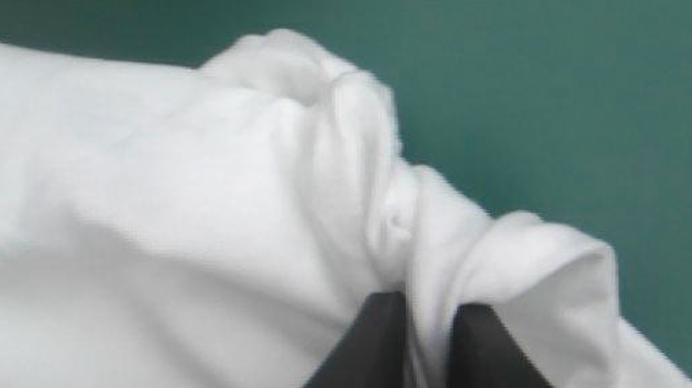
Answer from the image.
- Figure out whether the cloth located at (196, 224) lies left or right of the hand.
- Left.
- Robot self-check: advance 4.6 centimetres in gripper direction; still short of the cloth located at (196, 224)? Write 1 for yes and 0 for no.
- 0
